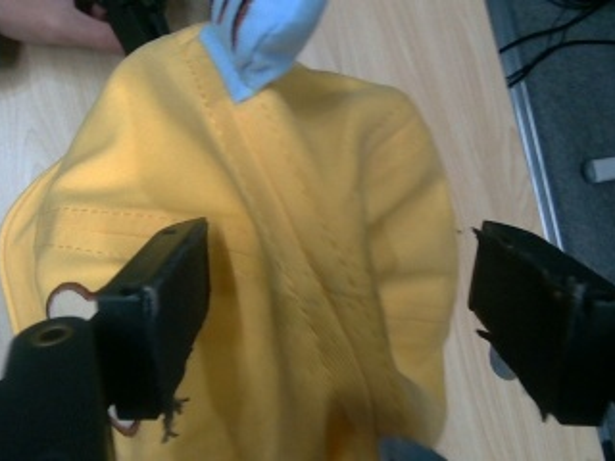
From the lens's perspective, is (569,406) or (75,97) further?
(75,97)

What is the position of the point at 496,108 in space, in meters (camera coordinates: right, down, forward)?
(0.209, -0.135, 0.464)

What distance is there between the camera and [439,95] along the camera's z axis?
0.444 m

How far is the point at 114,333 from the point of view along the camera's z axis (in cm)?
6.7

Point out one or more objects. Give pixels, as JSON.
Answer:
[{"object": "crown", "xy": [306, 252]}]

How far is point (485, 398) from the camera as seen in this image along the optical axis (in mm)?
424

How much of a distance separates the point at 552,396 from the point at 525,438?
445mm

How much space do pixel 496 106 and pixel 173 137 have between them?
0.444 meters

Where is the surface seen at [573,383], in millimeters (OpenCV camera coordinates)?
(45, 26, 71)

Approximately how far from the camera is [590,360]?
70mm

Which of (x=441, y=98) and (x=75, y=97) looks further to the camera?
(x=441, y=98)

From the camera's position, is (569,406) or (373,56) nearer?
(569,406)

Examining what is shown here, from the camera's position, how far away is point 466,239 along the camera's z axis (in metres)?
0.435

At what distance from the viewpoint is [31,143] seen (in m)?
0.323

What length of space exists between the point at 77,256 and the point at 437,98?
1.353 feet

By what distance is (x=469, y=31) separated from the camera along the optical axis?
0.464 m

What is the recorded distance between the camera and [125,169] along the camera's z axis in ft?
0.382
